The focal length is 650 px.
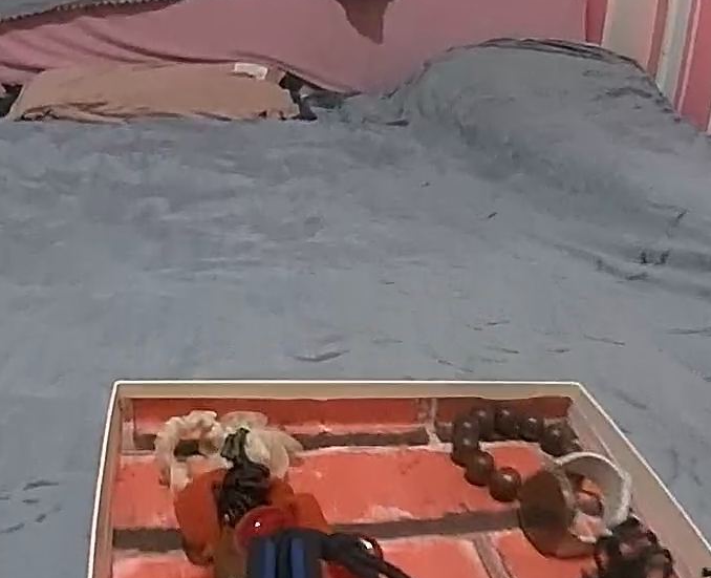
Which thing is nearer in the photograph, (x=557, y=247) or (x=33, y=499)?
(x=33, y=499)

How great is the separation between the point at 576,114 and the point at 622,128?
0.109m

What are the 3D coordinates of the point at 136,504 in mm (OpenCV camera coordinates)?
(-120, 117, 327)

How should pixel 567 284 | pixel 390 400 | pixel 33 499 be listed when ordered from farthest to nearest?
pixel 567 284 > pixel 390 400 > pixel 33 499

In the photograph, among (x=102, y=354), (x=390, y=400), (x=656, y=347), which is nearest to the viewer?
(x=390, y=400)

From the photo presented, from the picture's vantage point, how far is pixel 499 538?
348mm

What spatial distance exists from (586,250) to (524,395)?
442 millimetres

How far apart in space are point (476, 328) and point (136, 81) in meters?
1.184

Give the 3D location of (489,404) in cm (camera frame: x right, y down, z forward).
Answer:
(9.5, 7.9, 44.7)

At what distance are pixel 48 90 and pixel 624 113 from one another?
134.2 cm

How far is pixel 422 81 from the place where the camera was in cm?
159.5

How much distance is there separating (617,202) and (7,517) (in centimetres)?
88.0

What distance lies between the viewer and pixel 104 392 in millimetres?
423

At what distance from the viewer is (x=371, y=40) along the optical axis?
68.51 inches

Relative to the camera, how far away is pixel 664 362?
585 mm

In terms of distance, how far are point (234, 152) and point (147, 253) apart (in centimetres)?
48.1

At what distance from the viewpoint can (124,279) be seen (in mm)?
592

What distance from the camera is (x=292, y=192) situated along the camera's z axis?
895mm

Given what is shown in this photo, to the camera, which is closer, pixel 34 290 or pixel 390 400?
pixel 390 400

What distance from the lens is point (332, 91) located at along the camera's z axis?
5.681 feet

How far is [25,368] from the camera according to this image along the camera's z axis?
17.11 inches

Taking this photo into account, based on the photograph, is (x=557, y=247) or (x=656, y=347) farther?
(x=557, y=247)

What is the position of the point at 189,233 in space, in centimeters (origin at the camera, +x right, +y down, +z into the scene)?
(-18.6, -6.6, 71.7)
